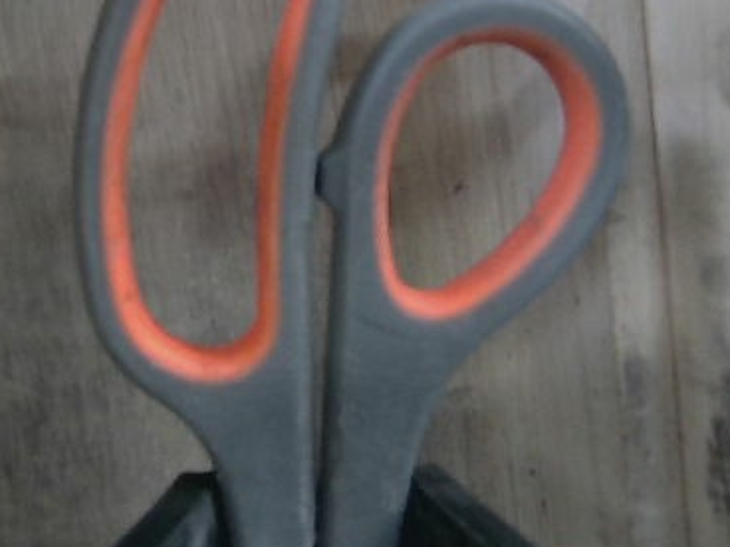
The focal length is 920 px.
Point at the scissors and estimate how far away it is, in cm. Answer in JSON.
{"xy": [316, 540], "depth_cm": 13.3}
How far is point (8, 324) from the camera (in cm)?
17.5
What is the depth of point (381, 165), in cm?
13.1
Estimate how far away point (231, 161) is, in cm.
17.6
